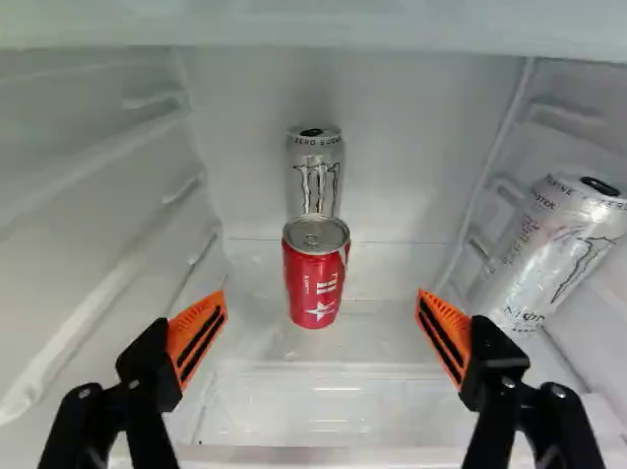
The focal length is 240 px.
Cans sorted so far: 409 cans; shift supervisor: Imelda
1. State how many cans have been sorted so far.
So far, 409 cans have been sorted.
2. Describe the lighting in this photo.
Fairly bright and even.
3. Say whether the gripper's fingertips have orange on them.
Yes, they do.
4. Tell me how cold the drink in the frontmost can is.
Can't tell from a photo.
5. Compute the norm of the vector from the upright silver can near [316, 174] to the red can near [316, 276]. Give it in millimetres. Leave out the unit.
110
